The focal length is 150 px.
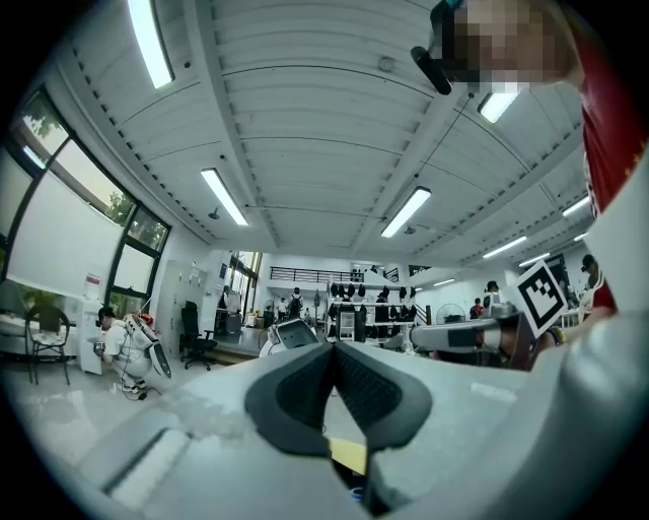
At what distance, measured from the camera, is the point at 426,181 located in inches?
65.87

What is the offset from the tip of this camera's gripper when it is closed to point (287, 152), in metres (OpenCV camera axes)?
(-0.451, -1.294, 1.378)

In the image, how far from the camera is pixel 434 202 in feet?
6.602

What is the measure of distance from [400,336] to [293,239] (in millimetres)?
3039

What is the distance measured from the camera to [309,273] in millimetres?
4926

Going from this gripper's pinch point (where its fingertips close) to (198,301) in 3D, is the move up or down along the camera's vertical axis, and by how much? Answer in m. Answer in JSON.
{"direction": "down", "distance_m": 0.741}

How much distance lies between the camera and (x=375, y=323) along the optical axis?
2842mm

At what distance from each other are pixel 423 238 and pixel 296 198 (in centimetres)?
278.3

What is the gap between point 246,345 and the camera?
301.1cm

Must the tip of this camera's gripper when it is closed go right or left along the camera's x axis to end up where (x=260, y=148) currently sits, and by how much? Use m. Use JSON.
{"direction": "left", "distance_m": 0.756}

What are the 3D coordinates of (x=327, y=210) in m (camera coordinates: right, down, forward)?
(0.006, -0.851, 2.442)

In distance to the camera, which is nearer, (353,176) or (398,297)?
(353,176)

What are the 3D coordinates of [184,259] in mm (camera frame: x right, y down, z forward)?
(-3112, -65, 2628)

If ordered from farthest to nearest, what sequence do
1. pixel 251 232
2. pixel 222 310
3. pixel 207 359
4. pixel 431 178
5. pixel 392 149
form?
pixel 222 310, pixel 251 232, pixel 207 359, pixel 431 178, pixel 392 149

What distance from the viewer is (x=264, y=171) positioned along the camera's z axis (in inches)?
67.88

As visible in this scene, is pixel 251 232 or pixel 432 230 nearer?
pixel 432 230

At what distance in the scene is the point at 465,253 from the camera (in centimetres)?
343.6

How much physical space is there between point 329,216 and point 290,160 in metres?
1.216

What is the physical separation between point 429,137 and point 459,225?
220.2 cm

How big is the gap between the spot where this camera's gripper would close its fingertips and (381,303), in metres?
3.255

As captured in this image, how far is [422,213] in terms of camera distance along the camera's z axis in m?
2.323

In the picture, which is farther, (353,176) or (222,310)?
(222,310)

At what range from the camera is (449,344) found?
0.125 m

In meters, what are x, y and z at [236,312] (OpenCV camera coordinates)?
(-2.998, 1.666, 4.553)

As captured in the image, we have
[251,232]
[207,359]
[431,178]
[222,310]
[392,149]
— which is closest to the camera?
[392,149]

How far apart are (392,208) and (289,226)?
1968mm

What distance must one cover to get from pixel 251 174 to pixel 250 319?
5427 millimetres
